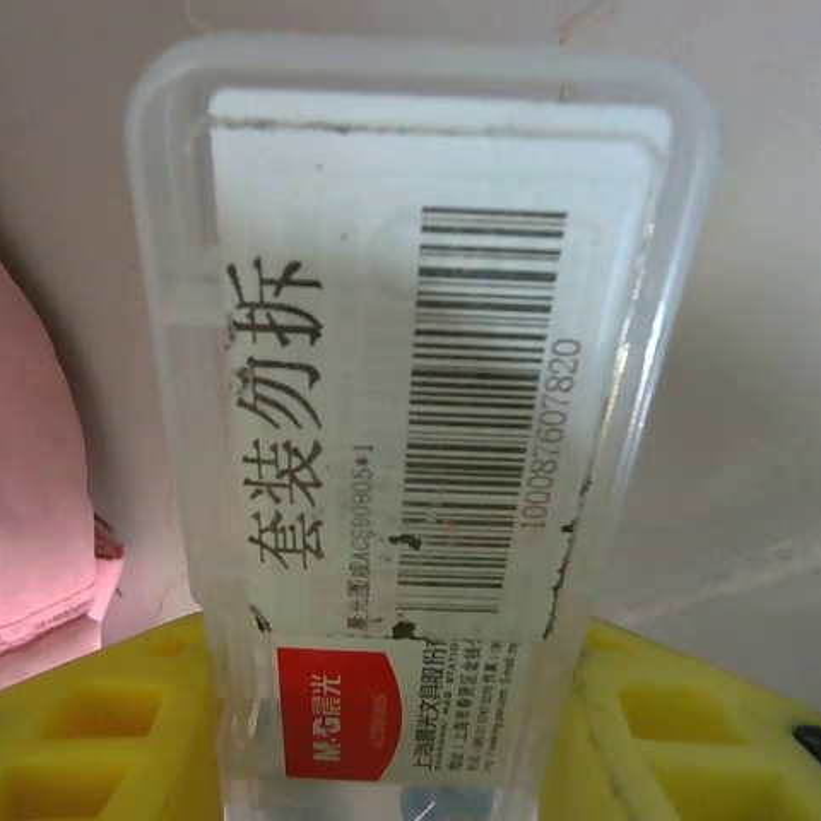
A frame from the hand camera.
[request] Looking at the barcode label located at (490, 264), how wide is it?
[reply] 11 mm.
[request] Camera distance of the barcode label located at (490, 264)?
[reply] 51 mm.
